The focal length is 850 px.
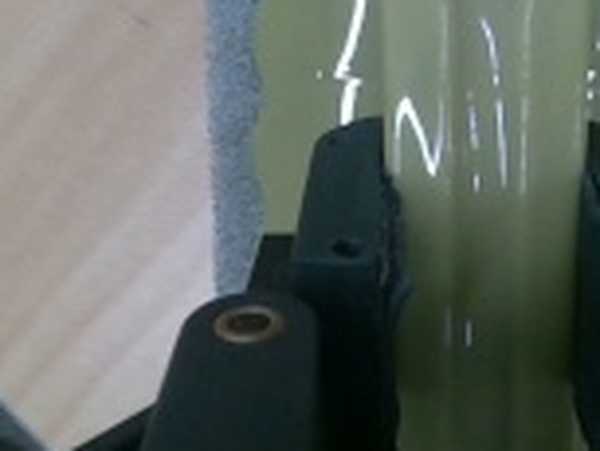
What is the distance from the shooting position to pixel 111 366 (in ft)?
0.759

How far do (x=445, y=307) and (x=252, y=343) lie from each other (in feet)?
0.088

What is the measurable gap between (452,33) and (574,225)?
0.079 ft

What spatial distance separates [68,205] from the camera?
0.761 feet

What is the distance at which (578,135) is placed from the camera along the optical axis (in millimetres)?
87

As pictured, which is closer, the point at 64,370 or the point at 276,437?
the point at 276,437

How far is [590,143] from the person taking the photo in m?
0.093

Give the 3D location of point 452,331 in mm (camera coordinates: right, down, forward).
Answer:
(16, 11, 91)

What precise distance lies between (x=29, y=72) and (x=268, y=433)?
192 millimetres

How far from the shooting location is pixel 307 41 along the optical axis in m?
0.109

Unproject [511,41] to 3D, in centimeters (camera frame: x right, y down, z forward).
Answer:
(2.2, -1.9, 8.6)

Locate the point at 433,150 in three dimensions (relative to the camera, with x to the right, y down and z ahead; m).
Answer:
(0.014, -0.008, 0.089)

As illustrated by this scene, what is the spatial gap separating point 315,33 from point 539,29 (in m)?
0.032

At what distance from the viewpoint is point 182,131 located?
221 millimetres

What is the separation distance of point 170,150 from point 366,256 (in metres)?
0.152

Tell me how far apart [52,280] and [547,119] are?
0.175 metres

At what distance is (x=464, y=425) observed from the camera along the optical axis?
0.092 metres

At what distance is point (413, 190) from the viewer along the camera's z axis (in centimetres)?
9.0

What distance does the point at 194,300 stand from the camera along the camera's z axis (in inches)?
8.79
